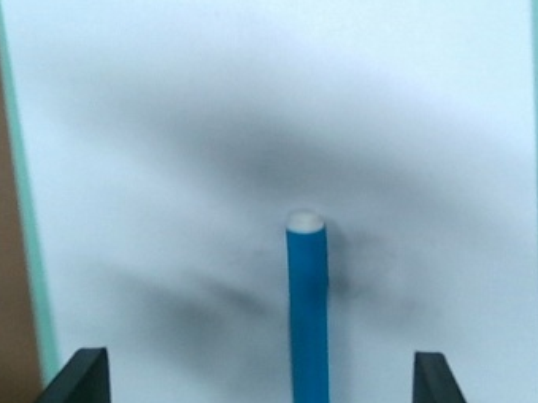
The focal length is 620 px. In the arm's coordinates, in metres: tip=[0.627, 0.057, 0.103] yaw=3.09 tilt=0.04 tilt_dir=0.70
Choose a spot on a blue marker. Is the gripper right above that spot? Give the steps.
Blue marker: pixel (305, 227)
Where the gripper would land: (284, 265)
Error right in the picture ≈ 0.008 m
Error up in the picture ≈ 0.015 m
Picture right, in the arm's axes = (cos(yaw), sin(yaw)) = (cos(3.09), sin(3.09)) = (-0.999, 0.052)
Picture up, in the arm's axes = (-sin(yaw), cos(yaw)) = (-0.052, -0.999)
Move = error right × picture right + error up × picture up = 0.008 × (-0.999, 0.052) + 0.015 × (-0.052, -0.999) = (-0.009, -0.015) m
Goal = tip + move = (0.627, 0.057) + (-0.009, -0.015) = (0.618, 0.042) m
Distance to move = √((-0.009)² + (-0.015)²) = 0.017 m
Lined up (within 0.02 m)? 0.017 < 0.02, so yes
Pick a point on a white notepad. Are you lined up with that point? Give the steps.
White notepad: pixel (259, 23)
Where the gripper would land: (284, 265)
Error right in the picture ≈ -0.009 m
Error up in the picture ≈ 0.099 m
Picture right, in the arm's axes = (cos(yaw), sin(yaw)) = (cos(3.09), sin(3.09)) = (-0.999, 0.052)
Picture up, in the arm's axes = (-sin(yaw), cos(yaw)) = (-0.052, -0.999)
Move = error right × picture right + error up × picture up = -0.009 × (-0.999, 0.052) + 0.099 × (-0.052, -0.999) = (0.004, -0.099) m
Goal = tip + move = (0.627, 0.057) + (0.004, -0.099) = (0.631, -0.042) m
Distance to move = √(0.004² + (-0.099)²) = 0.099 m
Lined up (within 0.02 m)? 0.099 ≥ 0.02, so no
